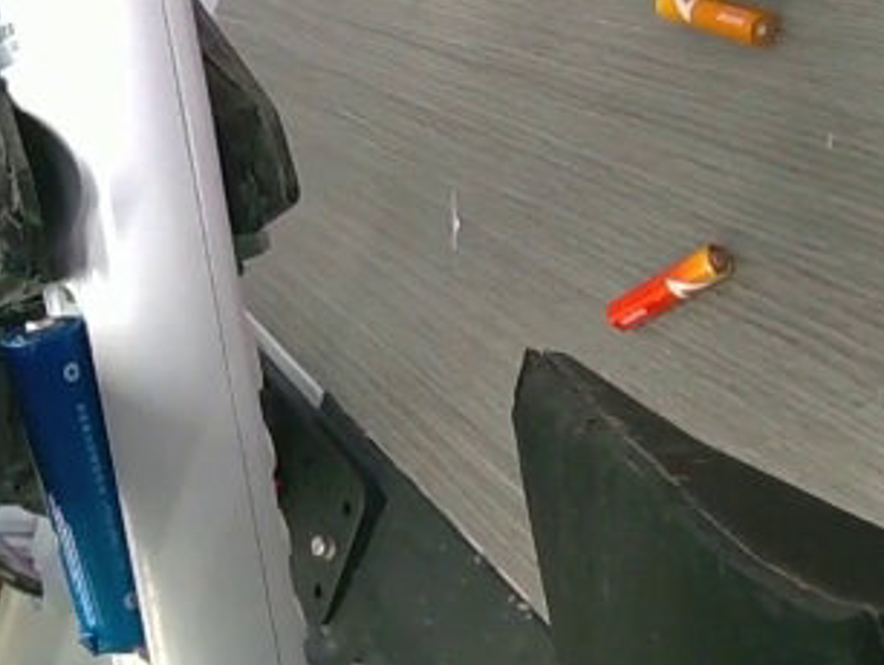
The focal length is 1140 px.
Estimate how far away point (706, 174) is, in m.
0.339
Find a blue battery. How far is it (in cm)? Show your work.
Location: (50, 354)
Edge pixels: (41, 322), (105, 654)
Apparent span = sqrt((105 - 41)^2 + (654 - 322)^2) = 338 px
True span ≈ 4.3 cm
Depth = focal length * true span / apparent span = 1140 * 4.3 / 338 = 14.5 cm
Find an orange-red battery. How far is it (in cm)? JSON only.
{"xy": [712, 261], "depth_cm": 32.2}
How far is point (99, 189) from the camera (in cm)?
12.8
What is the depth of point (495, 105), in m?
0.439
